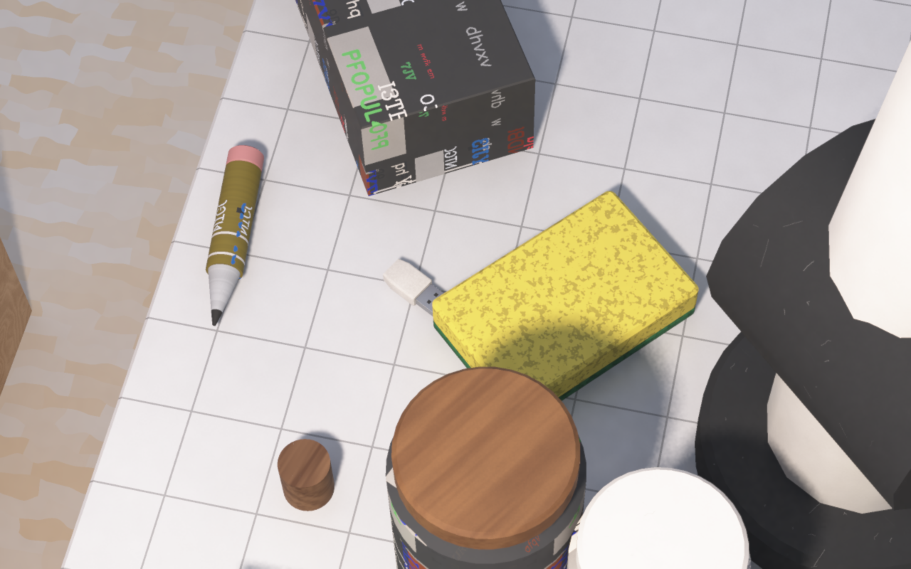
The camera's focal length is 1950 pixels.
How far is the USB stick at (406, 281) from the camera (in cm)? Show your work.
Real span ≈ 2.8 cm
Opposite edges: (389, 268), (432, 300)
Span in the image = √((432 − 389)² + (300 − 268)²) = 54 px
Depth = focal length × real span / span in the image = 1950 × 2.8 / 54 = 101.1 cm
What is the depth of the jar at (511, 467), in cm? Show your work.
Real span ≈ 8.1 cm
Opposite edges: (386, 467), (586, 467)
Span in the image = 586 − 386 = 200 px
Depth = focal length × real span / span in the image = 1950 × 8.1 / 200 = 79.0 cm
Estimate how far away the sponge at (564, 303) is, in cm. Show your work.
Real span ≈ 7.5 cm
Opposite edges: (524, 243), (608, 370)
Span in the image = √((608 − 524)² + (370 − 243)²) = 152 px
Depth = focal length × real span / span in the image = 1950 × 7.5 / 152 = 96.2 cm
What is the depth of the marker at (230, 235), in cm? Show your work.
Real span ≈ 1.8 cm
Opposite edges: (213, 232), (248, 238)
Span in the image = √((248 − 213)² + (238 − 232)²) = 36 px
Depth = focal length × real span / span in the image = 1950 × 1.8 / 36 = 97.5 cm
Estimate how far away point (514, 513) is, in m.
0.76
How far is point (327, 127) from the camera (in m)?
1.03
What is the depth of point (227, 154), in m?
1.02
